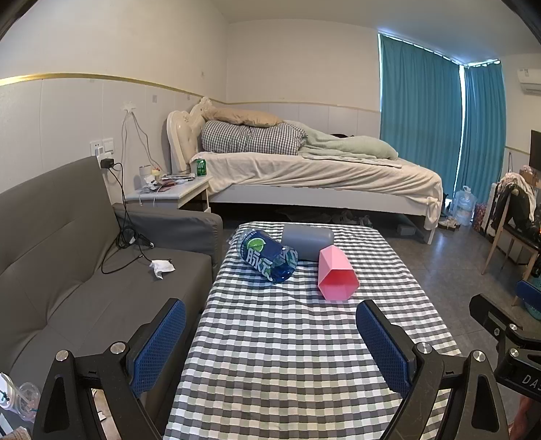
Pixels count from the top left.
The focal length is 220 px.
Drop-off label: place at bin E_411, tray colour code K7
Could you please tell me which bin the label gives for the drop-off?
The label gives bin E_411.
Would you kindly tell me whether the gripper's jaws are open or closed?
The gripper's jaws are open.
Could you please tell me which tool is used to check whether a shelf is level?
A spirit level
Depth ordering question: the pink cup at (336,277) in front of the checkered table at (297,354) relative to the camera?
Nope
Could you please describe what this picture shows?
A robot gripper reaches over a cloth-covered table holding a few small objects, in a room with a sofa, a bed and curtains.
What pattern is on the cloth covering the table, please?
Black and white checks
